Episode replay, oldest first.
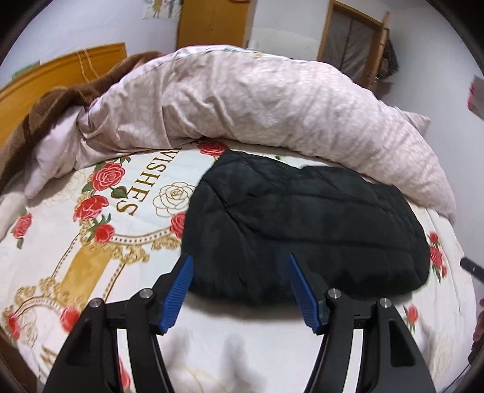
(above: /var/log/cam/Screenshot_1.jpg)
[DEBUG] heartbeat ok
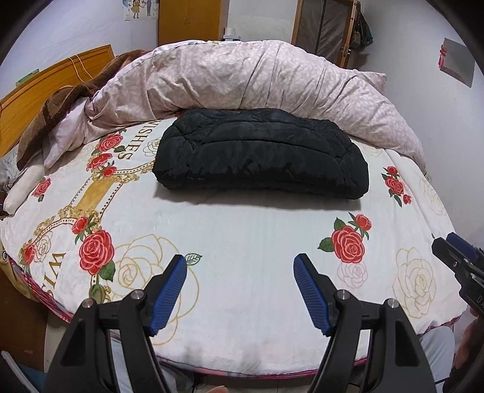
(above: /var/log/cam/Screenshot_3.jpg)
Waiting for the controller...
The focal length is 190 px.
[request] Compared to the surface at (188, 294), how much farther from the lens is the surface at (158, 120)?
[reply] 357 millimetres
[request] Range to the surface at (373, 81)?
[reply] 616 millimetres
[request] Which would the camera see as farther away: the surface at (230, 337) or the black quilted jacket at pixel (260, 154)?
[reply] the black quilted jacket at pixel (260, 154)
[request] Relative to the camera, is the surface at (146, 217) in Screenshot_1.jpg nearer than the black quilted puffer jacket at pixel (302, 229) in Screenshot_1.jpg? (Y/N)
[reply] N
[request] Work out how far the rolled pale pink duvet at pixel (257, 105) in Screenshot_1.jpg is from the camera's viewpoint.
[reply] 450 millimetres
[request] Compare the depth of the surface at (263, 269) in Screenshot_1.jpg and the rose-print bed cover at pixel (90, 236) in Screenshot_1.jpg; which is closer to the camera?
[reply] the surface at (263, 269) in Screenshot_1.jpg
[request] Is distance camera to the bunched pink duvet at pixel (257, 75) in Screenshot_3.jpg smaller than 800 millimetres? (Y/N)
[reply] Y
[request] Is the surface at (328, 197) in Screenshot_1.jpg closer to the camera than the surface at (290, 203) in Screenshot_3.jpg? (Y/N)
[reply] Y
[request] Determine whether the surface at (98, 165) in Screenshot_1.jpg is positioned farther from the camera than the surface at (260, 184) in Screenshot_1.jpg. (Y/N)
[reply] Y
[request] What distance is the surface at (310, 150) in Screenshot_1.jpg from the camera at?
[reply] 558 millimetres
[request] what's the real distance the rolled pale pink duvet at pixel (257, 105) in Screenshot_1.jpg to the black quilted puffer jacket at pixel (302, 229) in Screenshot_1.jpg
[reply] 376 millimetres
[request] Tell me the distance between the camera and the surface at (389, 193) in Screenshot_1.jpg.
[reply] 329 millimetres
